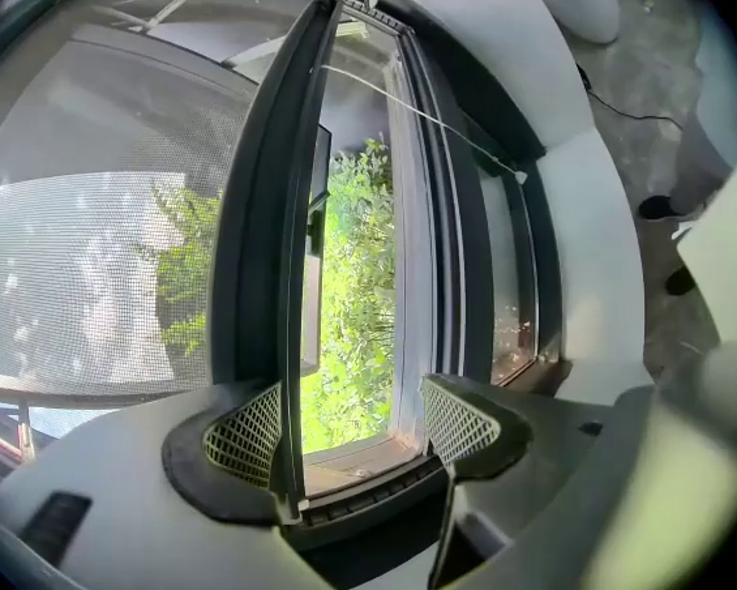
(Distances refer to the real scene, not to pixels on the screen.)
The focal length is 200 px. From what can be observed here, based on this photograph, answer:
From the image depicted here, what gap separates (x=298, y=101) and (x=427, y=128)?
5.50 inches

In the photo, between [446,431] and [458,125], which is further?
[458,125]

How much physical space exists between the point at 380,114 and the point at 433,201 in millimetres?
483

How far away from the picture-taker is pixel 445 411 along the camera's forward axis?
0.095 metres

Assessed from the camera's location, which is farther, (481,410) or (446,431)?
(446,431)

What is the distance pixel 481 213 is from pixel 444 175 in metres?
0.073

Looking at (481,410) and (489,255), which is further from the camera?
(489,255)

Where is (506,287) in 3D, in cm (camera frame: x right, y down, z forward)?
(41.3, -1.7, 53.1)

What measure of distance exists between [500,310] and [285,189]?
580 millimetres

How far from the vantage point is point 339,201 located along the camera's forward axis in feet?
1.801

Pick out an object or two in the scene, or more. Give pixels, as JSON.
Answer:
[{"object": "dark bar", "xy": [269, 276]}]

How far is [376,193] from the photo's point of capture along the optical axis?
0.479 m

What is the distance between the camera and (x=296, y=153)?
0.112 meters

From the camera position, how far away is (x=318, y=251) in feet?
1.437

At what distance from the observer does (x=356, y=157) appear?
0.502 meters

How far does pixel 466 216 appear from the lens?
181 mm

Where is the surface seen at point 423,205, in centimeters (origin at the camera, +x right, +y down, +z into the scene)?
(5.4, -8.6, 17.8)

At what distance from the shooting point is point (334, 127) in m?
0.483
